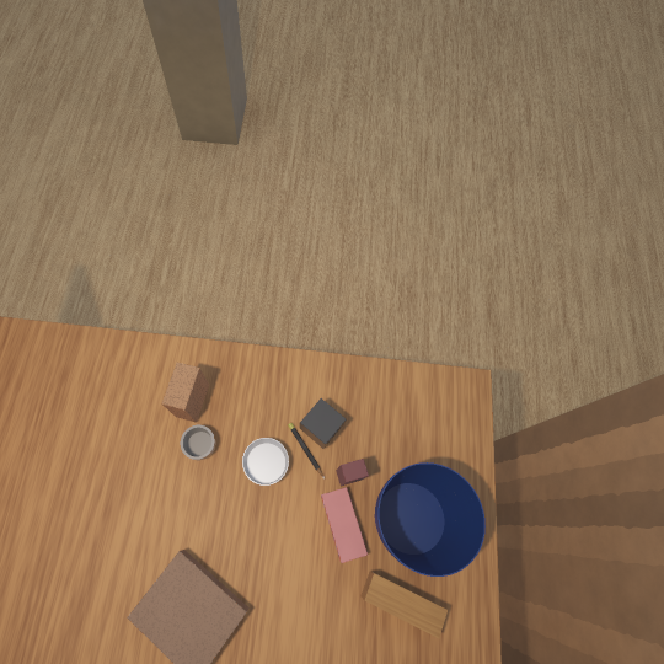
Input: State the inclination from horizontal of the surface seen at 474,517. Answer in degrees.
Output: 85
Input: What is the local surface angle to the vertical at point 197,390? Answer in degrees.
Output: 1
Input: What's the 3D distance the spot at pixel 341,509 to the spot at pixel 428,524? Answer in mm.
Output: 140
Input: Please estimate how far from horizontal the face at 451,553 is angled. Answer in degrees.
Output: 81
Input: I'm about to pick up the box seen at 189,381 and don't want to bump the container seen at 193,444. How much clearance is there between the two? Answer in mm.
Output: 10
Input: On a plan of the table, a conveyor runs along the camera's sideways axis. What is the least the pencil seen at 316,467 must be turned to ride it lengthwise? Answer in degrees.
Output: 56
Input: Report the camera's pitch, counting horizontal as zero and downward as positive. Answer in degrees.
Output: 68
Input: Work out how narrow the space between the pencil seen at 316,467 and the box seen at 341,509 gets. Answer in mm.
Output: 22
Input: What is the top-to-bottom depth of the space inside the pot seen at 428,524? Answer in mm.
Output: 120
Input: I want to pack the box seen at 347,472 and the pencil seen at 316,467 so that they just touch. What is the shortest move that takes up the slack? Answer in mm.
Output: 21
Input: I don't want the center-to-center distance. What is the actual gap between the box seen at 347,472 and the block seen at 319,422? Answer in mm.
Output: 39
